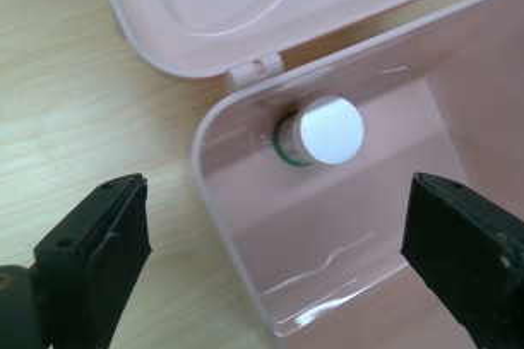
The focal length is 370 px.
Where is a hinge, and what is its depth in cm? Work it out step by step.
Location: (266, 67)
Opposite edges: (226, 82), (282, 60)
Span in the image = sqrt((282 - 226)**2 + (82 - 60)**2) = 60 px
Real span ~ 2.1 cm
Distance = focal length * real span / span in the image = 370 * 2.1 / 60 = 12.9 cm
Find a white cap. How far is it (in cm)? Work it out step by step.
Location: (329, 122)
Opposite edges: (304, 155), (354, 106)
Span in the image = sqrt((354 - 304)**2 + (155 - 106)**2) = 70 px
Real span ~ 4.2 cm
Distance = focal length * real span / span in the image = 370 * 4.2 / 70 = 22.2 cm
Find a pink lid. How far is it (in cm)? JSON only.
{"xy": [206, 17], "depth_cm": 15.8}
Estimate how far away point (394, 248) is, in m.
0.28
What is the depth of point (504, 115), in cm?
25.0
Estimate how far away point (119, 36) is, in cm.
24.7
